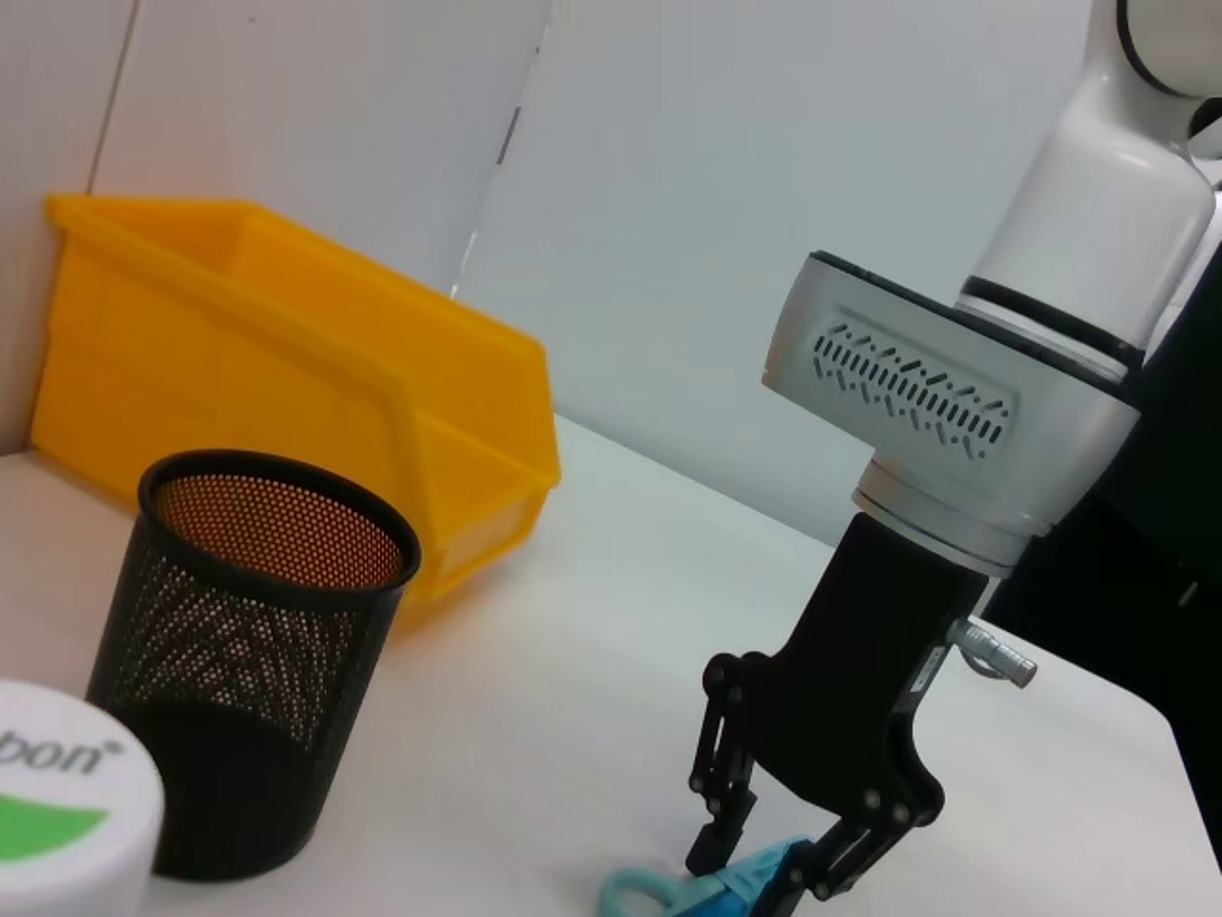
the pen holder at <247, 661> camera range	32.5 centimeters
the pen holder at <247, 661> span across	7.6 centimeters
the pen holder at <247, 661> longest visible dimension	12.9 centimeters
